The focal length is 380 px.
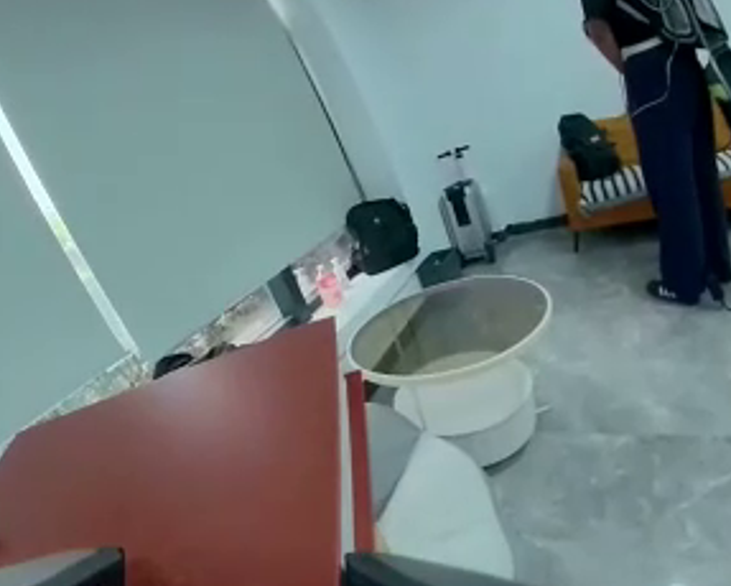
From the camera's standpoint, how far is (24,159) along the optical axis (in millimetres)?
830

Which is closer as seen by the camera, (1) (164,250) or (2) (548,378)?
(1) (164,250)

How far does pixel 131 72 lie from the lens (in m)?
1.198

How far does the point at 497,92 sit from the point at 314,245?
72.82 inches

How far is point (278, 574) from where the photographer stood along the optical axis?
79 millimetres

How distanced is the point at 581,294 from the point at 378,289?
1.043 metres

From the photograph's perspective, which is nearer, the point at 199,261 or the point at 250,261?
the point at 199,261

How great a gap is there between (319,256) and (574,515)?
1510 mm

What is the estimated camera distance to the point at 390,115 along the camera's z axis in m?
2.426

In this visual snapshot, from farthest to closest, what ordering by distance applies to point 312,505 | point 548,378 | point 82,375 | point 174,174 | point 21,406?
point 548,378, point 174,174, point 82,375, point 21,406, point 312,505

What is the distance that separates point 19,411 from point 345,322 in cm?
127.2

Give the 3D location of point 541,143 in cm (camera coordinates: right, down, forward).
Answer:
(125.3, -104.2, 276.8)

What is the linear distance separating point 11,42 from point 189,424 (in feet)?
5.021

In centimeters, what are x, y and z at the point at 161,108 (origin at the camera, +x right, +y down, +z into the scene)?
(-71.2, -73.8, 128.7)

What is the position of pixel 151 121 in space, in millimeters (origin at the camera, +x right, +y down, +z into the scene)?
(-730, -670, 1241)

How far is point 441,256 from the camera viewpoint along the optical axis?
244.1 cm

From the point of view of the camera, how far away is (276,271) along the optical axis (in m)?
1.656

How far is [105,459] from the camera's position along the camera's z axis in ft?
0.351

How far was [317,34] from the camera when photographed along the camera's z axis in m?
2.090

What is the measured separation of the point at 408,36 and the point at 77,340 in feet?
9.746

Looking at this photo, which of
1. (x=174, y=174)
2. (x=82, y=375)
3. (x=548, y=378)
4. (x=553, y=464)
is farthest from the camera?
(x=548, y=378)

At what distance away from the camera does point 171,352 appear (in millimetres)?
1254

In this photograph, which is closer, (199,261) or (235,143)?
(199,261)
